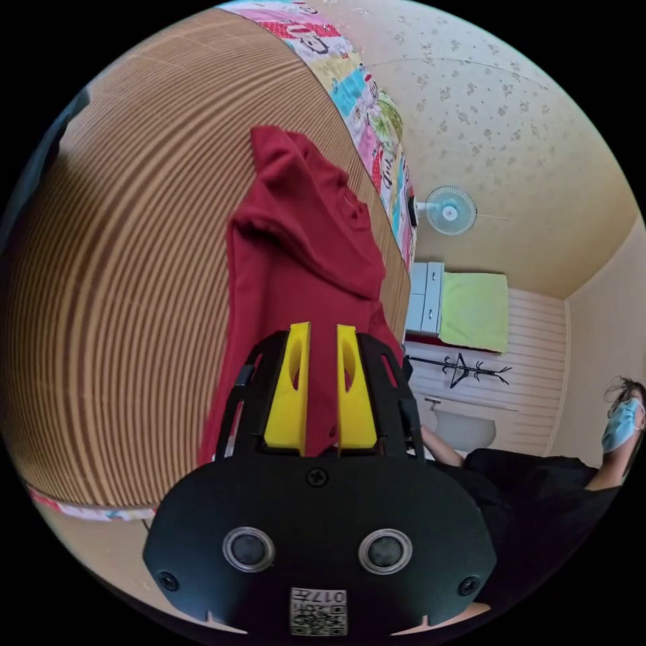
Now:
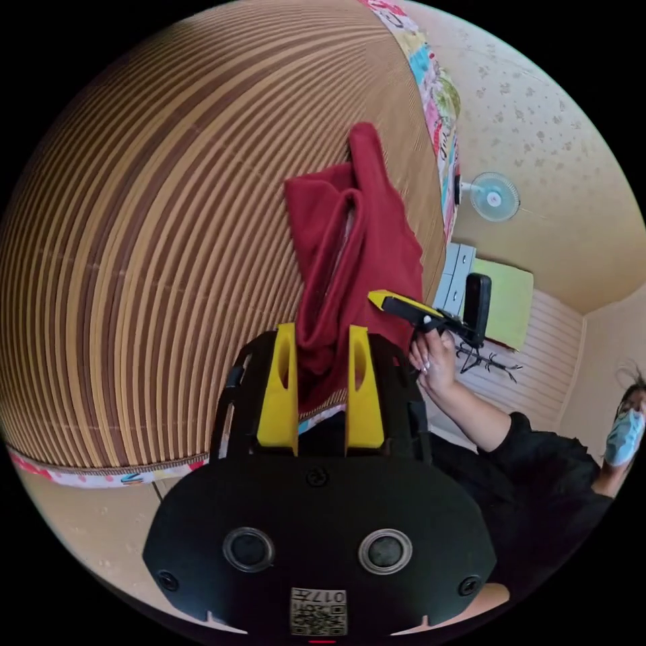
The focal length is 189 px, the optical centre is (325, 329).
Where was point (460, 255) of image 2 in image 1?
[429, 273]
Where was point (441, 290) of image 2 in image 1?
[412, 313]
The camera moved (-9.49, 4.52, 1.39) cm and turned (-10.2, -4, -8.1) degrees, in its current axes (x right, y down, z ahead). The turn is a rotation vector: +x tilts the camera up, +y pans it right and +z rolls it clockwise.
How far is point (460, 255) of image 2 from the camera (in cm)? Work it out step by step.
Same point in image 1: (429, 273)
Lens distortion: too large to triangulate
Estimated depth ≈ 186.5 cm
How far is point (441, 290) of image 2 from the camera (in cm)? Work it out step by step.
Same point in image 1: (412, 313)
Lens distortion: too large to triangulate
Estimated depth ≈ 196.4 cm
